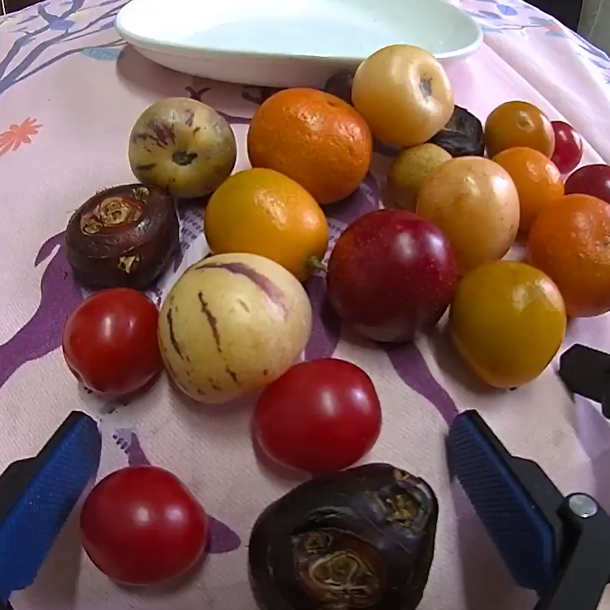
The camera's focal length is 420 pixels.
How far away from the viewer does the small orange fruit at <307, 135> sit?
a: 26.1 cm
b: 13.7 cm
b: 13.7 cm
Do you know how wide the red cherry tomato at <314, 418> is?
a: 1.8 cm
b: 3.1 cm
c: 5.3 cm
b: 3.1 cm
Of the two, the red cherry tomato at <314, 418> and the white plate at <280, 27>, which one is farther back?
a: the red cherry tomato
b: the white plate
b: the white plate
